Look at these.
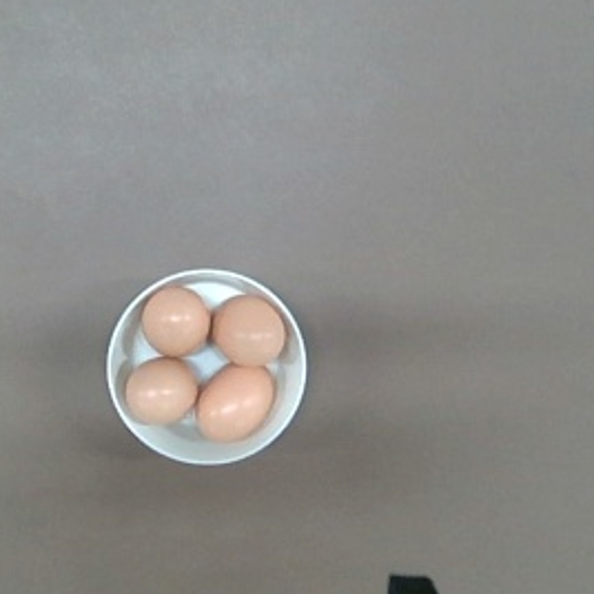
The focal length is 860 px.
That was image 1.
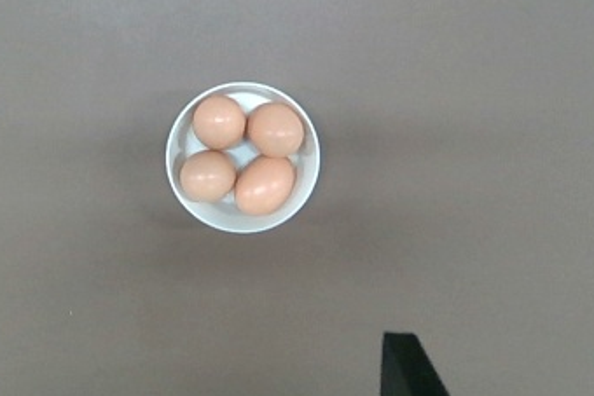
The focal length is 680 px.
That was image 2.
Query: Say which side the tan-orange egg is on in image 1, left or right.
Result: left
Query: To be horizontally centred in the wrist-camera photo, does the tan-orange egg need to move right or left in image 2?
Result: right
